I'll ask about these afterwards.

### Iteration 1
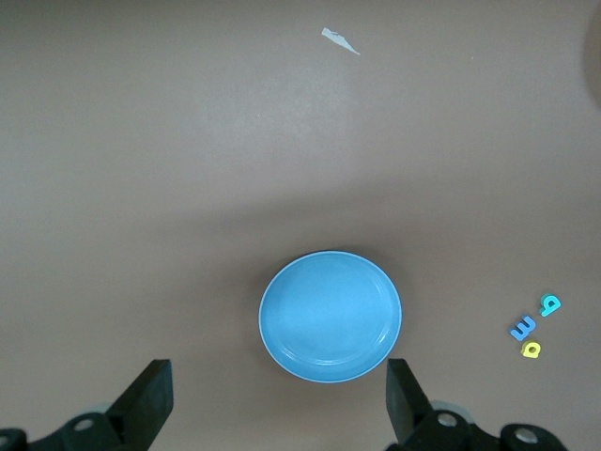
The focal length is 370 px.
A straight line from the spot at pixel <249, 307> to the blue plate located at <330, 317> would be 0.117 m long.
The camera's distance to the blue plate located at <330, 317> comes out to 0.523 m.

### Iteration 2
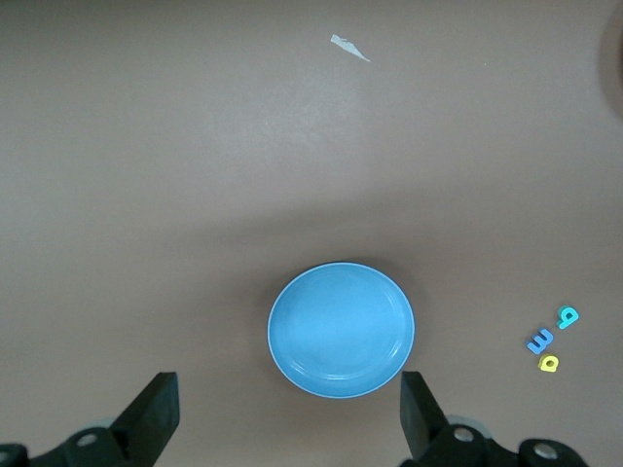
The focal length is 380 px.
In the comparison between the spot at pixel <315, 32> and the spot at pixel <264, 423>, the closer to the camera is the spot at pixel <315, 32>.
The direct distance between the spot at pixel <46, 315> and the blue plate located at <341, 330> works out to 0.407 m.

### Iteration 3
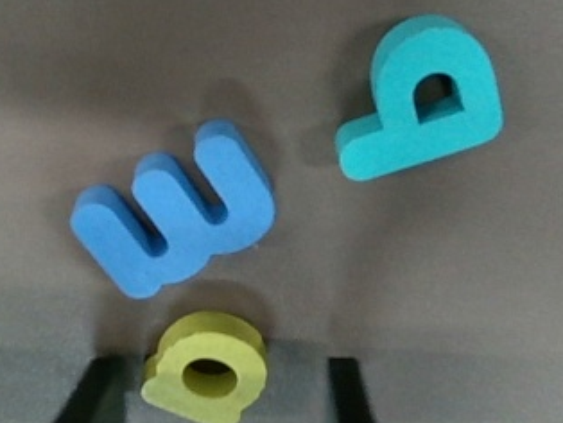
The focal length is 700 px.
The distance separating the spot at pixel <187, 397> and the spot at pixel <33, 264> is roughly 0.044 m.
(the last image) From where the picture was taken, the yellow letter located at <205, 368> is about 0.160 m away.
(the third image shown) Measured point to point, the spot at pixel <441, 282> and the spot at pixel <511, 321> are 0.021 m apart.

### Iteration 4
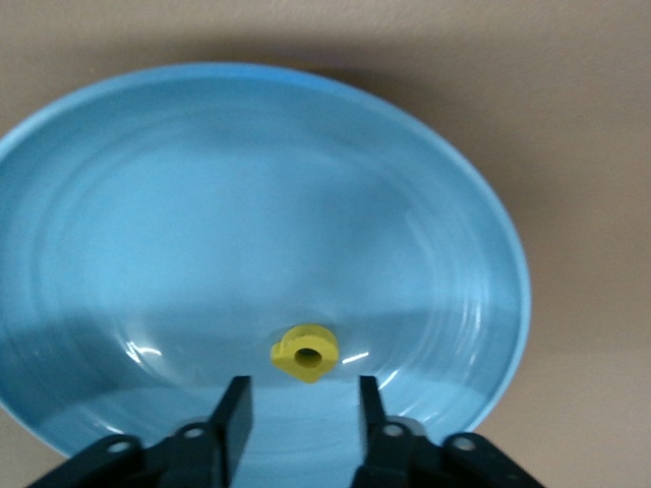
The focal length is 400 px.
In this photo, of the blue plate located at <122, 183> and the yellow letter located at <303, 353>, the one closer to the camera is the blue plate.

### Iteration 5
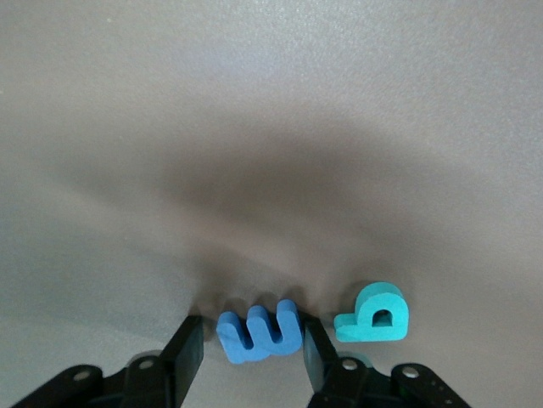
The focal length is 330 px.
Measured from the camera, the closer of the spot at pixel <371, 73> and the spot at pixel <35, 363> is the spot at pixel <371, 73>.
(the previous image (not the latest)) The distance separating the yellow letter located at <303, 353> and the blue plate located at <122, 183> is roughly 0.093 m.
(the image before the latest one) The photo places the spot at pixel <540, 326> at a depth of 0.176 m.
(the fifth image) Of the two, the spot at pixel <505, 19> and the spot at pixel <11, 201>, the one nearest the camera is the spot at pixel <505, 19>.
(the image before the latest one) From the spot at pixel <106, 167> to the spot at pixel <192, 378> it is 0.096 m.
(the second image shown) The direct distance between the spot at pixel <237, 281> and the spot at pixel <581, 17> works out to 0.546 m.
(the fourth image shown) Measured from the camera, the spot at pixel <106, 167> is 0.124 m away.
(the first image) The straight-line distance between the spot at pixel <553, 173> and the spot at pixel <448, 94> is 0.186 m.
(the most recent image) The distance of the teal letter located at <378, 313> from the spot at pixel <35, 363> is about 0.169 m.
